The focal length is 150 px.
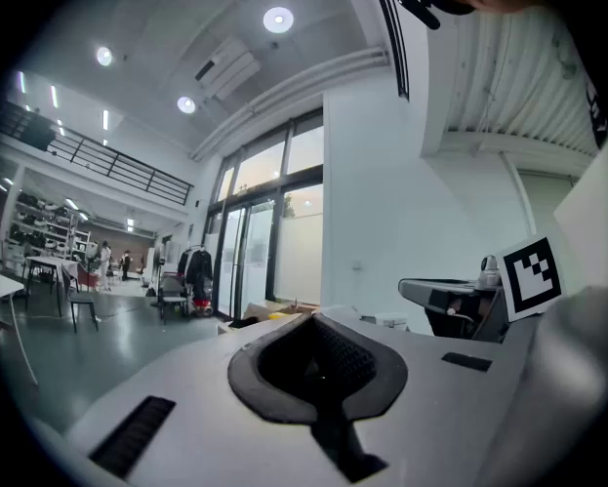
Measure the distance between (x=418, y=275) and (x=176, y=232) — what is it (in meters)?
6.42

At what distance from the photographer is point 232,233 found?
300.6cm

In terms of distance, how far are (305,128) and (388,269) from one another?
10.434ft

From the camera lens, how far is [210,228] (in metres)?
3.70

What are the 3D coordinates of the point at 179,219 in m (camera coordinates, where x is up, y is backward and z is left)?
(0.739, -3.832, 3.891)

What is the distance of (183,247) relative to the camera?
3618 mm

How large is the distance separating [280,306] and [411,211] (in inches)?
70.98

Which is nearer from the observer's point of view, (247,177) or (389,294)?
(389,294)

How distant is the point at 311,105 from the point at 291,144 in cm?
110.3

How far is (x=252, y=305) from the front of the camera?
1.75 metres

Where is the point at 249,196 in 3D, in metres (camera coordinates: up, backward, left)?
(0.942, -2.829, 1.105)

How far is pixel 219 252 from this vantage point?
3.08m

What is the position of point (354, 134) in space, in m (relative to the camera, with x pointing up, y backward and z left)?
(1.492, -1.683, -0.684)

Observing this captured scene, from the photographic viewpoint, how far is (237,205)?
3.07 metres

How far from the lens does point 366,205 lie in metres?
1.47

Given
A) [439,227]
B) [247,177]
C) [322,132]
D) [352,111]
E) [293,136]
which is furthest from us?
[247,177]

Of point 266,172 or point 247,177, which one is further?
point 247,177

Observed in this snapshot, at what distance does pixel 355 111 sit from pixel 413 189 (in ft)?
5.20

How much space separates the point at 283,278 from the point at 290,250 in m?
0.44

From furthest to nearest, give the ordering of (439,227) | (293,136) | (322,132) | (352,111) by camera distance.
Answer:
(293,136) → (322,132) → (352,111) → (439,227)

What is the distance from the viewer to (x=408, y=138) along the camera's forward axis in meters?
1.32

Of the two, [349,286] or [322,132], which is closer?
[349,286]

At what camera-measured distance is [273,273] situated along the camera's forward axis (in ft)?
7.38
